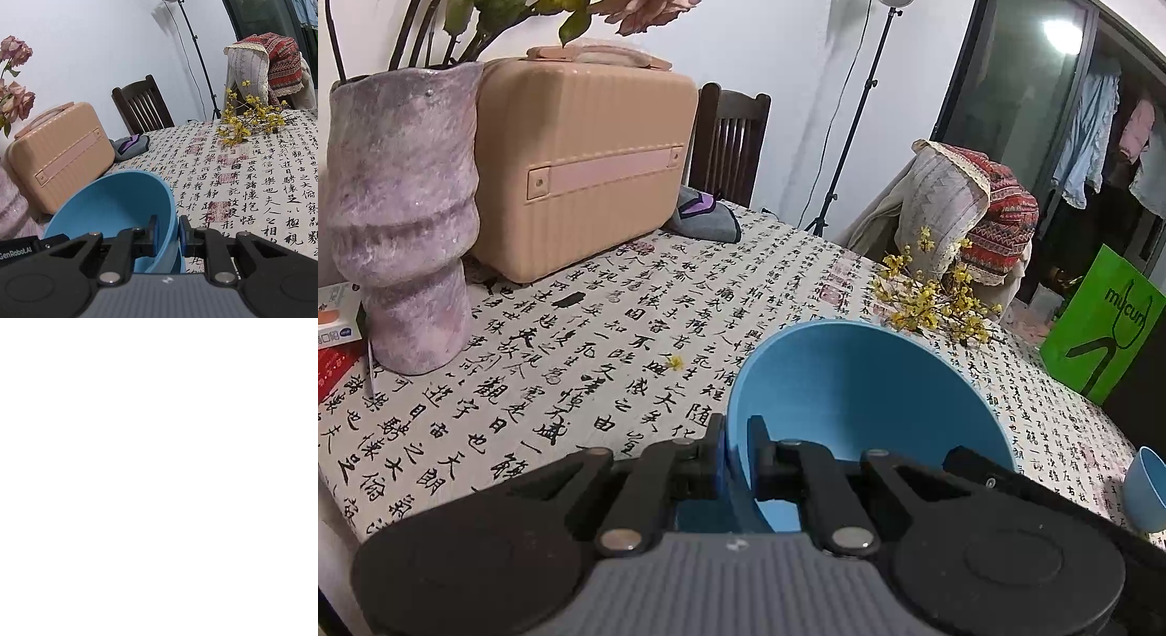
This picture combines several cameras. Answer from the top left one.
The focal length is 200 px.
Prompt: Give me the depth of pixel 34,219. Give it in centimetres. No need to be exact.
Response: Around 47cm.

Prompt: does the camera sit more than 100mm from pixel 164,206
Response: Yes.

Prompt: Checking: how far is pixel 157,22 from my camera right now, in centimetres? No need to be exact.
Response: Roughly 144cm from the viewpoint.

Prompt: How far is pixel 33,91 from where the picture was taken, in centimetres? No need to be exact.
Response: Roughly 57cm from the viewpoint.

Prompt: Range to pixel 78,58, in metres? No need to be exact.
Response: It's roughly 0.75m from the lens.

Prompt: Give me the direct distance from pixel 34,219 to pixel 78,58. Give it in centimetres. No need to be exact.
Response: It comes to 68cm.

